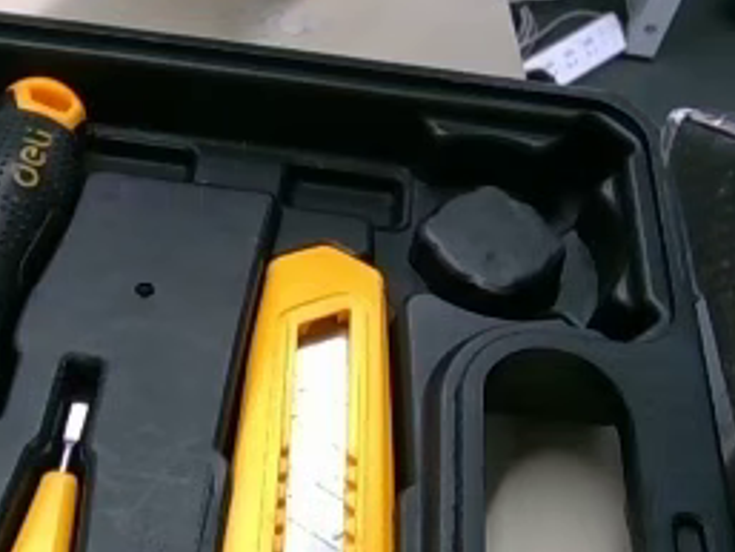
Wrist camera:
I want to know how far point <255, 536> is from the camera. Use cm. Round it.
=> Approx. 19 cm.
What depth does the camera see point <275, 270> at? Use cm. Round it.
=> Approx. 22 cm.
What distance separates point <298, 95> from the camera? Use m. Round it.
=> Approx. 0.24 m.
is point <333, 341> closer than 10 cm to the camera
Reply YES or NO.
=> NO.
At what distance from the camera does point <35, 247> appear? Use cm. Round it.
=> Approx. 21 cm.
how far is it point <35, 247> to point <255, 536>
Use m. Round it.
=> Approx. 0.07 m.
